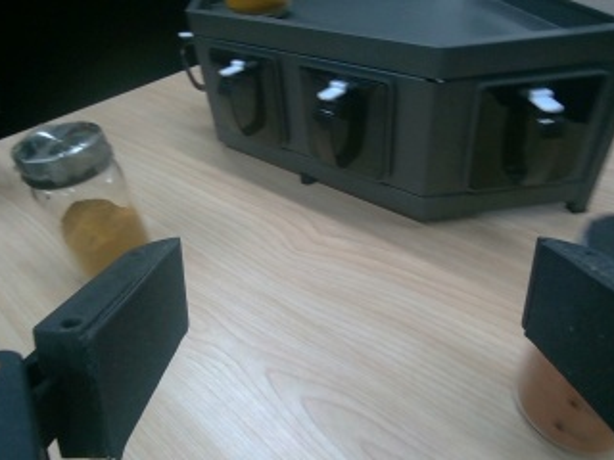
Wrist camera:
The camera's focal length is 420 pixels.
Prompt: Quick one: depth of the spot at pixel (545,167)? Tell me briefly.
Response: Looks like 10.5 inches.

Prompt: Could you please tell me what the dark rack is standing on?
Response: A light wood-grain surface.

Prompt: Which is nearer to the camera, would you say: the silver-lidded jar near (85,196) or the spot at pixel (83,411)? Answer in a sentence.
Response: The spot at pixel (83,411) is nearer the lens.

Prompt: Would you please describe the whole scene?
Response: A dark rack with glossy front panels and pale-tipped handles stands on a light wood-grain surface. A glass jar with a silver lid and yellow-orange contents is on the left, and another jar with reddish-orange contents is partly hidden on the right. Part of a further container with orange contents can be seen on top of the rack, and black gripper fingers appear in the foreground.

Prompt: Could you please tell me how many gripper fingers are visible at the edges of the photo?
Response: There are two gripper fingers visible.

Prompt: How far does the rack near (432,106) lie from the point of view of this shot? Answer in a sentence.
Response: It's roughly 10.3 inches from the lens.

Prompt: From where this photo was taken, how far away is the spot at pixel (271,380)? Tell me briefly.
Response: Roughly 9.1 inches from the viewpoint.

